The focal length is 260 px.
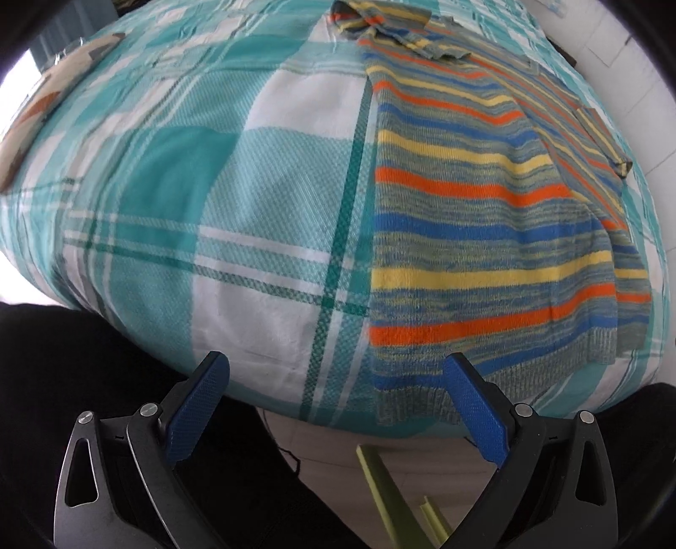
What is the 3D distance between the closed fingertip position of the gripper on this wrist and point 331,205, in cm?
7.4

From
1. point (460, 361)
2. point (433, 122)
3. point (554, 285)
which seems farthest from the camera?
point (433, 122)

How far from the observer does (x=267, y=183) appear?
0.13 m

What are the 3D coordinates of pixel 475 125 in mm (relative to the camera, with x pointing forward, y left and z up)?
(147, -104, 114)

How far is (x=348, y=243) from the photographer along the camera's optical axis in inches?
5.11

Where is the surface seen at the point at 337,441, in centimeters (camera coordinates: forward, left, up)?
(52.1, -0.7, -37.5)

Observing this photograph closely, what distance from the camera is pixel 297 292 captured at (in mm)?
132

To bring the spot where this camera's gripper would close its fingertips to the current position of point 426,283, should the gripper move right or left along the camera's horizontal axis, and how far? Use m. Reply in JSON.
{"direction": "right", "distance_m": 0.045}

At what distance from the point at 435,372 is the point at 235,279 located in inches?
4.54

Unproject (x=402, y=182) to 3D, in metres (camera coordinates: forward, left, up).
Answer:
(0.129, -0.036, 0.052)

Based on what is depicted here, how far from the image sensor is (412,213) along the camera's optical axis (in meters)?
0.13

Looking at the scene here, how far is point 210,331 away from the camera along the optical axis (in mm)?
139

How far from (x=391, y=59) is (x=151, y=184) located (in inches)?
8.65

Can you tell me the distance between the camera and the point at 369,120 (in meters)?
0.14

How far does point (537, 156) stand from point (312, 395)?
8.70 inches

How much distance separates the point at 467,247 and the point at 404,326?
0.05 m

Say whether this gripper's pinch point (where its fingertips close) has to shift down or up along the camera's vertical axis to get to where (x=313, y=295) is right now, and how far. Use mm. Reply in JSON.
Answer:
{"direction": "up", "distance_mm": 27}

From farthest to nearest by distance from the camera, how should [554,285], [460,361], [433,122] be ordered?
[433,122], [554,285], [460,361]

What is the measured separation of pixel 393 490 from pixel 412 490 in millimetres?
328

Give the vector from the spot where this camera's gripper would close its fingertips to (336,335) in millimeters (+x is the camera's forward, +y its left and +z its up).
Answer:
(4, -1, 5)

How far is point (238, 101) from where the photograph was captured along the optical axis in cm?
14.8

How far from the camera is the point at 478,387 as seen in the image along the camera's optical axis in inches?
3.03

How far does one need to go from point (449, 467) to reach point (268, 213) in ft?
2.57

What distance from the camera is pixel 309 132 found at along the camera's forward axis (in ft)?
0.46

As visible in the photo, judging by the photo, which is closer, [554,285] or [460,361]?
[460,361]

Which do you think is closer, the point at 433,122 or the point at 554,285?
the point at 554,285
